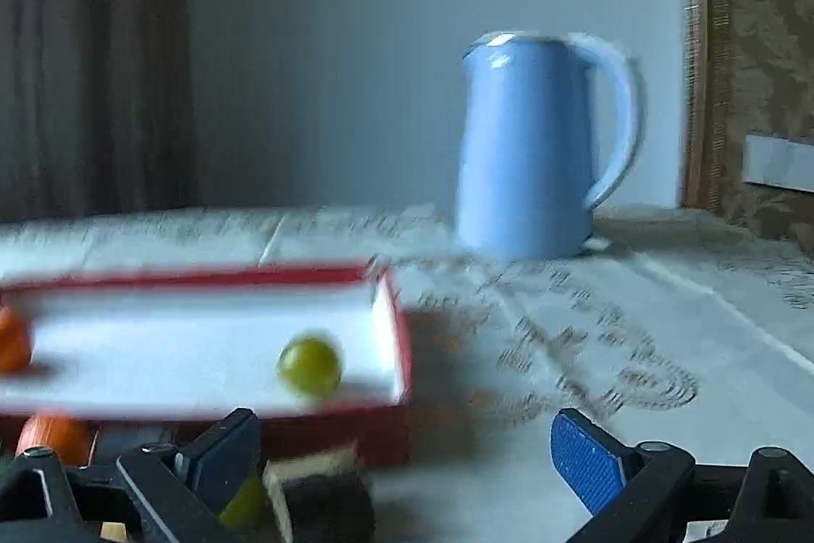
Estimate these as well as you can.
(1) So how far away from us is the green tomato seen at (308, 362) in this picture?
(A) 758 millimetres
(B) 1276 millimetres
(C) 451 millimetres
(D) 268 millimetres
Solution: (D) 268 millimetres
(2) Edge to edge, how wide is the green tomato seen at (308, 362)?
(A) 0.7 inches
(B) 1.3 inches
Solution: (B) 1.3 inches
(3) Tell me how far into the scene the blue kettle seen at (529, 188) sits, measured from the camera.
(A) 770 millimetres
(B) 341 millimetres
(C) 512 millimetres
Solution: (C) 512 millimetres
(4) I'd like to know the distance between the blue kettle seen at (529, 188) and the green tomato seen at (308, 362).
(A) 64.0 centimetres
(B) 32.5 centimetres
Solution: (B) 32.5 centimetres
